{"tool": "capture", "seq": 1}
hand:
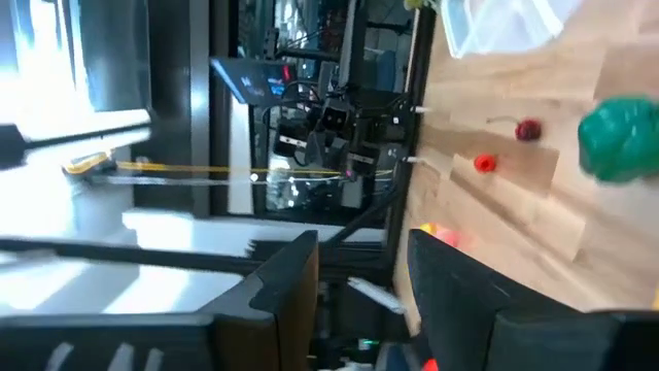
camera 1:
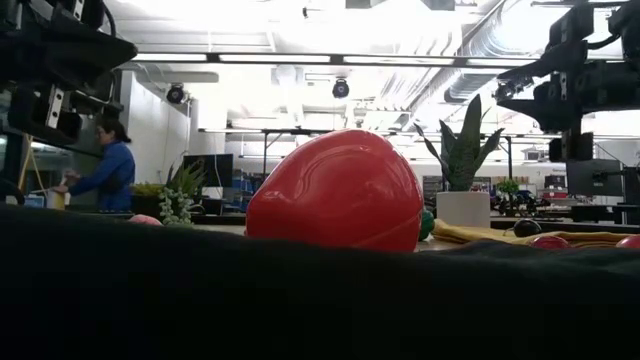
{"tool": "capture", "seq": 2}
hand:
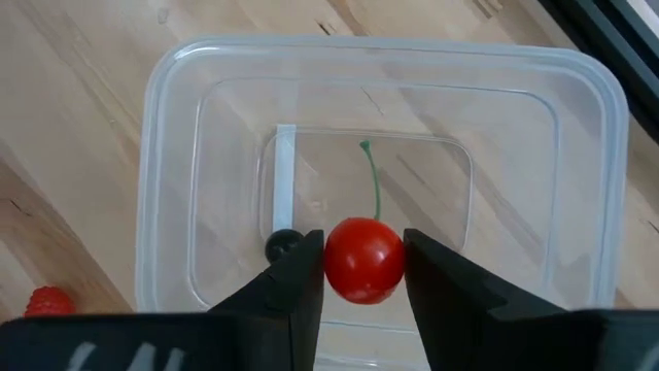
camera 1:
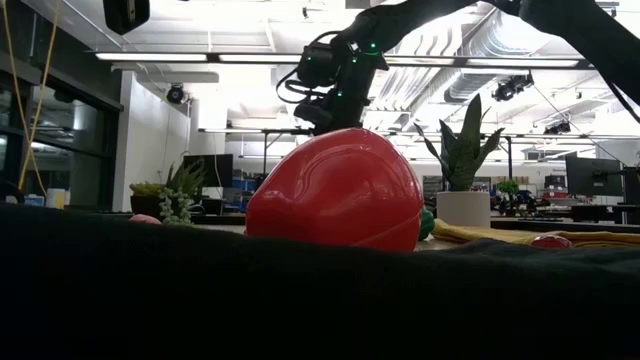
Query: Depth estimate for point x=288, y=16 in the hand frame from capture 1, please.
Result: Somewhere near 11.3 ft.
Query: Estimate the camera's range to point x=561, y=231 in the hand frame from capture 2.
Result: Roughly 0.7 ft from the viewpoint.
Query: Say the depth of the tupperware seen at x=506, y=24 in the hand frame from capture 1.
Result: Looks like 1.0 ft.
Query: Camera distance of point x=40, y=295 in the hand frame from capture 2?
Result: 0.7 ft or so.
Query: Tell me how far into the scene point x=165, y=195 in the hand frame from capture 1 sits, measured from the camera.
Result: Somewhere near 12.1 ft.
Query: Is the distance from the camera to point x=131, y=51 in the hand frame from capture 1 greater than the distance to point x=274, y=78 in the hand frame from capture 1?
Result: Yes
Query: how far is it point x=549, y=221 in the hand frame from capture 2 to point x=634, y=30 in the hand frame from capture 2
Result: Approximately 0.4 ft.
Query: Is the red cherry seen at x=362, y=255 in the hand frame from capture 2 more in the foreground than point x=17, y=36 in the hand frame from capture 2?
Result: Yes
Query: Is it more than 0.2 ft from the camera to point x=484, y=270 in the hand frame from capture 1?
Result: Yes
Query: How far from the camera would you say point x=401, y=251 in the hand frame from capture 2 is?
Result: 0.3 ft from the camera.
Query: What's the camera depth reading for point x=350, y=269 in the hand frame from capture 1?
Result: The depth is 2.7 ft.
